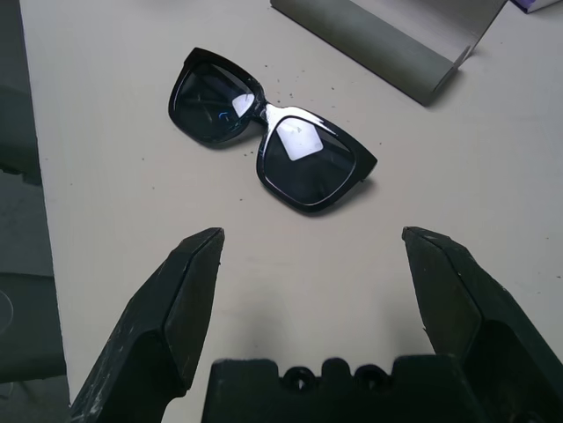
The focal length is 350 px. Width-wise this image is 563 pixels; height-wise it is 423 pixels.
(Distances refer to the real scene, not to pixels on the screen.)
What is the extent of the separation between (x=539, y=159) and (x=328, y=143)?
0.525 ft

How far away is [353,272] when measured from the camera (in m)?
0.187

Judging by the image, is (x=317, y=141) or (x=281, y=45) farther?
(x=281, y=45)

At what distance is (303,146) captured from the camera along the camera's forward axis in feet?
0.660

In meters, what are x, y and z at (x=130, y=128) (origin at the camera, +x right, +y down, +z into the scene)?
(-0.089, -0.050, 0.208)

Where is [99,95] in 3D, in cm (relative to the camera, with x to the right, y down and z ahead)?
(-11.1, -7.2, 21.5)

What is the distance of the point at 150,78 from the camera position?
226mm

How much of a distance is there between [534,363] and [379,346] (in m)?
0.113

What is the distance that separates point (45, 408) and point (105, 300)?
3.030 ft

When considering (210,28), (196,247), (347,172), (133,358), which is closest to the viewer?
(133,358)

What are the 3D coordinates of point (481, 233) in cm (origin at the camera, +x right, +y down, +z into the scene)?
(12.3, 1.3, 20.9)

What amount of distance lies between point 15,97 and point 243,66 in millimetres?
307

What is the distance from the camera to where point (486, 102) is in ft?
0.852

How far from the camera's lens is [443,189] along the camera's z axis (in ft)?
0.719

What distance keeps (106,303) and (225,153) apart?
0.104m

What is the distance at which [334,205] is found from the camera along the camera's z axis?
204mm

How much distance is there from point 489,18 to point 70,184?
1.017 ft

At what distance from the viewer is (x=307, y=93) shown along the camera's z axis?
0.787 feet

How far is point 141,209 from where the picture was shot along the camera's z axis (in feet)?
0.613

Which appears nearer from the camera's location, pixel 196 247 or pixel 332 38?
pixel 196 247

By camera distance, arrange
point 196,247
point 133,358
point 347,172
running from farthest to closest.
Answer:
1. point 347,172
2. point 196,247
3. point 133,358

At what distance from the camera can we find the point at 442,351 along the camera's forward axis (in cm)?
9.2

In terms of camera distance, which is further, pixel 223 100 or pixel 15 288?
pixel 15 288
